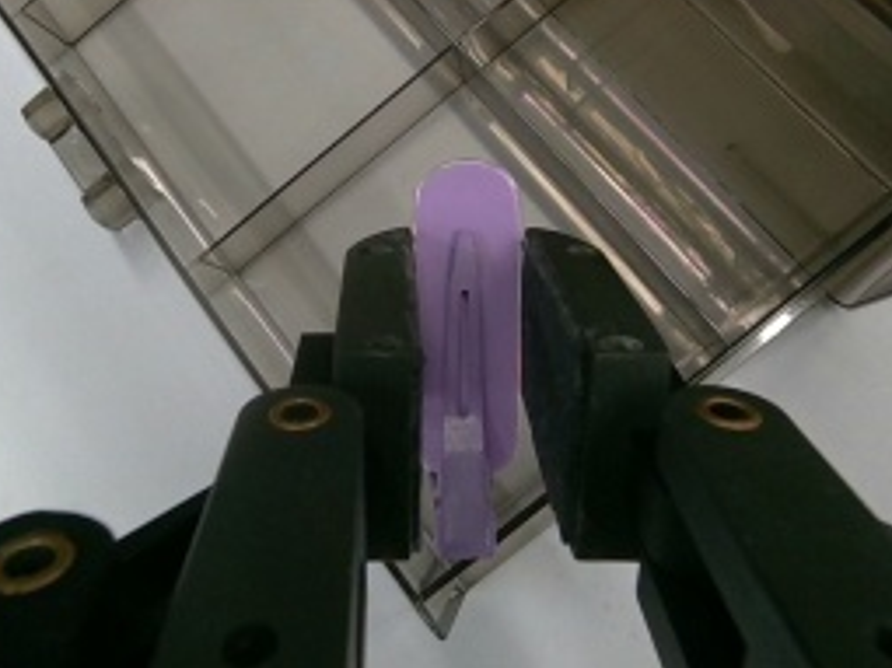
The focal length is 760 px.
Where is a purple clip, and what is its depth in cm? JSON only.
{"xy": [466, 211], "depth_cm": 9.1}
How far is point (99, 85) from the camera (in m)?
0.175
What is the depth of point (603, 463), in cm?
7.5
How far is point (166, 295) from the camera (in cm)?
16.3
